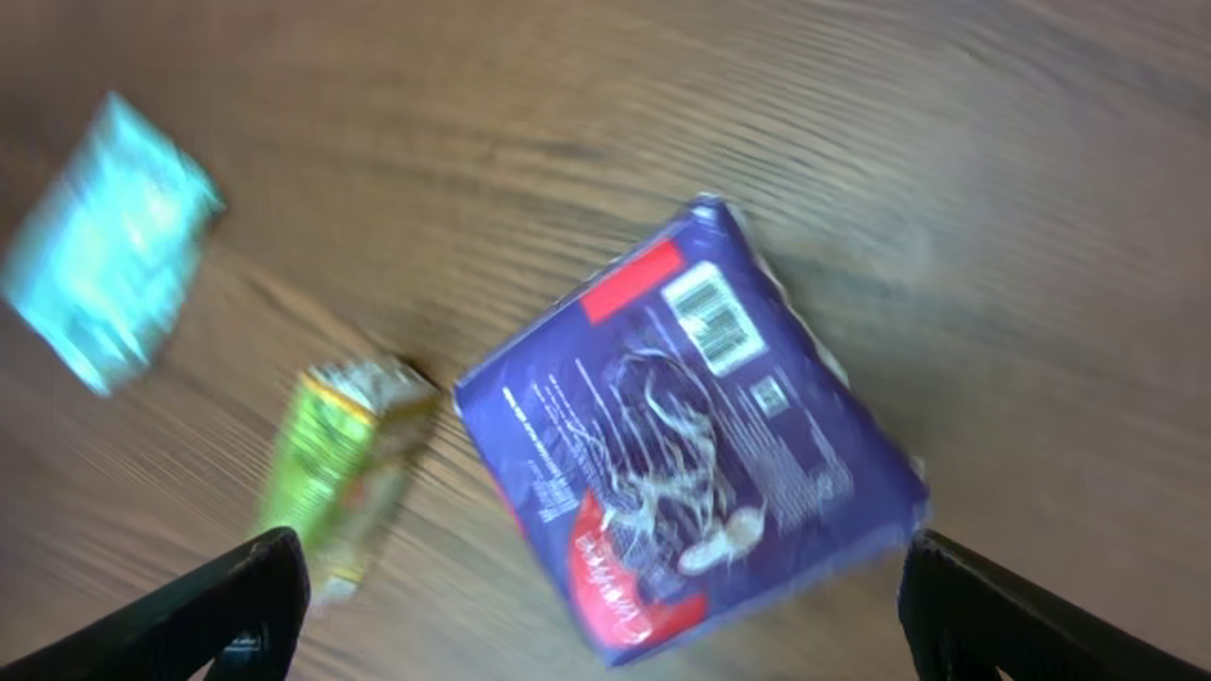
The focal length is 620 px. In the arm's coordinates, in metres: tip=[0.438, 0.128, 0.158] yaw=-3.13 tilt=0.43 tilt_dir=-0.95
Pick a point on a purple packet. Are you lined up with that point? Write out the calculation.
Purple packet: at (704, 475)
Where the gripper would land: (686, 423)
Error right in the image ~ 0.007 m
Error up in the image ~ -0.017 m
Image right, in the arm's axes = (cos(yaw), sin(yaw)) = (cos(-3.13), sin(-3.13)) = (-1.000, -0.012)
Image up, in the arm's axes = (-sin(yaw), cos(yaw)) = (0.012, -1.000)
Move = error right * image right + error up * image up = 0.007 * (-1.000, -0.012) + (-0.017) * (0.012, -1.000) = (-0.007, 0.017) m
Goal = tip + move = (0.438, 0.128) + (-0.007, 0.017) = (0.431, 0.145) m
Length of the move = sqrt((-0.007)**2 + 0.017**2) = 0.018 m
Lined up (within 0.02 m)? 0.018 < 0.02, so yes
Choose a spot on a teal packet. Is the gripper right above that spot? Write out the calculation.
Teal packet: at (106, 246)
Where the gripper would land: (686, 423)
Error right in the image ~ -0.311 m
Error up in the image ~ 0.065 m
Image right, in the arm's axes = (cos(yaw), sin(yaw)) = (cos(-3.13), sin(-3.13)) = (-1.000, -0.012)
Image up, in the arm's axes = (-sin(yaw), cos(yaw)) = (0.012, -1.000)
Move = error right * image right + error up * image up = -0.311 * (-1.000, -0.012) + 0.065 * (0.012, -1.000) = (0.312, -0.061) m
Goal = tip + move = (0.438, 0.128) + (0.312, -0.061) = (0.750, 0.067) m
Length of the move = sqrt(0.312**2 + (-0.061)**2) = 0.318 m
Lined up (within 0.02 m)? 0.318 >= 0.02, so no
